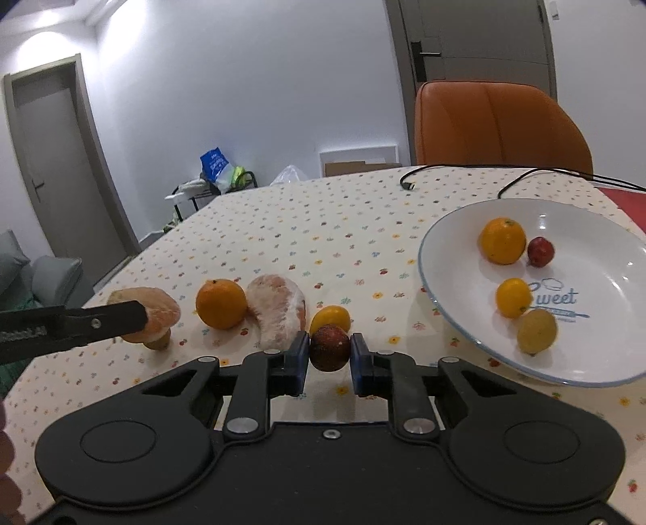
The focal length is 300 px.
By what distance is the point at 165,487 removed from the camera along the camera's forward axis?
1.34 inches

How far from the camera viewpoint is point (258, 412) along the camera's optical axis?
2.43 inches

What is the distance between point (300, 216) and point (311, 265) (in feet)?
0.421

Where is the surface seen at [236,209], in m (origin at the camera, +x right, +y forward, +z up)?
(-0.160, 0.483, 0.097)

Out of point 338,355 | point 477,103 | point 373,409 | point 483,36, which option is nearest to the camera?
point 338,355

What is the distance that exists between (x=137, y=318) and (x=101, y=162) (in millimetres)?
2779

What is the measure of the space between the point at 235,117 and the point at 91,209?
1614 mm

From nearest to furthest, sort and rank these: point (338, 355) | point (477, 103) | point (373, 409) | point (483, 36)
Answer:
1. point (338, 355)
2. point (373, 409)
3. point (477, 103)
4. point (483, 36)

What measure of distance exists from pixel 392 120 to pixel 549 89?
37.41 inches

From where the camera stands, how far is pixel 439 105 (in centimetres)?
51.0

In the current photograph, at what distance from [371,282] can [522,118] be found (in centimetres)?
60.7

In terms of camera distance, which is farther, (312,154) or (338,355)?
(312,154)

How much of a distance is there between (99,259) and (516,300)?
296.2 cm

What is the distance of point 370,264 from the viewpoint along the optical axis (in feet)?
0.887

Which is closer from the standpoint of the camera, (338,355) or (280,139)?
(338,355)

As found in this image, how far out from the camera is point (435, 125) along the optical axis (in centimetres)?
50.3

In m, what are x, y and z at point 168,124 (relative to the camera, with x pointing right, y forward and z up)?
(-1.211, 1.811, 1.056)

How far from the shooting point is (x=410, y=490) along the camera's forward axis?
39mm

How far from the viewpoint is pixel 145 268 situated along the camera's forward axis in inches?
14.35

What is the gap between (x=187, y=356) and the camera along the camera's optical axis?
0.685 ft

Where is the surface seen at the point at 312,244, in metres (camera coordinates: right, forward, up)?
(-0.021, 0.325, 0.025)

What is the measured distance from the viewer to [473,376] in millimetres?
78

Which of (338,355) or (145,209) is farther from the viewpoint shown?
(145,209)
